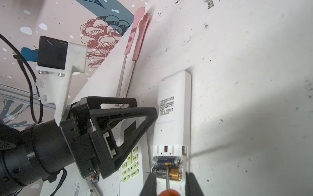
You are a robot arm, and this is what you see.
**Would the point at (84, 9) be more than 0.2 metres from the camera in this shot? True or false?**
True

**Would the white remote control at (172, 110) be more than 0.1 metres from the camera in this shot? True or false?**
True

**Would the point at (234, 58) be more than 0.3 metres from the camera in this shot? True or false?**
False

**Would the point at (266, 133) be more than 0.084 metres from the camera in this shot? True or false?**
True

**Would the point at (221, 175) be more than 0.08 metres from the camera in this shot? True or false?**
True

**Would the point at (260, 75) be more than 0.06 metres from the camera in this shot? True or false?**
True

